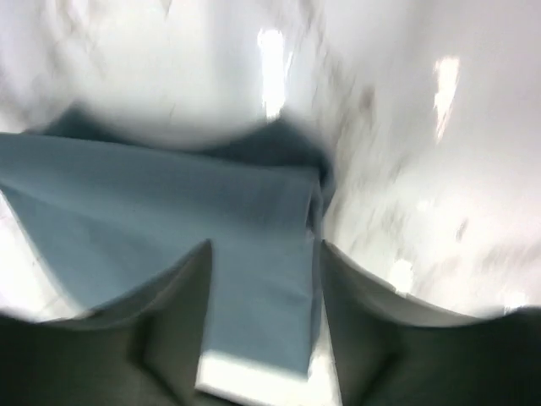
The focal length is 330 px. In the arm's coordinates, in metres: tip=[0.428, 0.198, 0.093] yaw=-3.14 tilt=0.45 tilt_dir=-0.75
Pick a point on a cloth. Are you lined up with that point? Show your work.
Cloth: pixel (110, 209)
Going straight down, the gripper lands at: (285, 211)
Offset right in the image ≈ -0.113 m
Offset up in the image ≈ -0.017 m
Image right, in the arm's axes = (cos(yaw), sin(yaw)) = (cos(-3.14), sin(-3.14)) = (-1.000, -0.002)
Image up, in the arm's axes = (-sin(yaw), cos(yaw)) = (0.002, -1.000)
Move = offset right × image right + offset up × image up = -0.113 × (-1.000, -0.002) + (-0.017) × (0.002, -1.000) = (0.113, 0.017) m
Goal = tip + move = (0.428, 0.198) + (0.113, 0.017) = (0.541, 0.215) m
Distance to move = √(0.113² + 0.017²) = 0.114 m
Lined up (within 0.02 m)? 0.114 ≥ 0.02, so no
